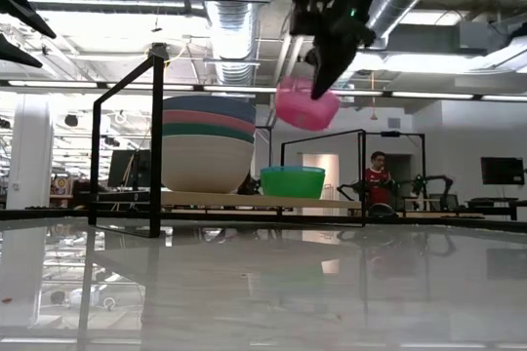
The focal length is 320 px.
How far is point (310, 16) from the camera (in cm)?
46.3
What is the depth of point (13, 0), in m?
0.432
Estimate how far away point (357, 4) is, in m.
0.478
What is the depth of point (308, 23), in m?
0.481
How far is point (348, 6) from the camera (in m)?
0.479
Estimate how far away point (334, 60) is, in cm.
49.7
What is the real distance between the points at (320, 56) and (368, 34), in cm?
8.3
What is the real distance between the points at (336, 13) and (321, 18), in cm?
2.4
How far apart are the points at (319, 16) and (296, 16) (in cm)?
3.7
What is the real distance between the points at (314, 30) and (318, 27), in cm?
1.4
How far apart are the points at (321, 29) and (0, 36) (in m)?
0.485
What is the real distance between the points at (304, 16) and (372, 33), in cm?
10.4
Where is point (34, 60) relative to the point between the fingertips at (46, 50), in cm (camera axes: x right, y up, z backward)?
-2.1, -1.4, -0.6
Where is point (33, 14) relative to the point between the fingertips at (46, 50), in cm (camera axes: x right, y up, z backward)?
0.2, 3.8, 3.1
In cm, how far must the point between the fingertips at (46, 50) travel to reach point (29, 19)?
5.0
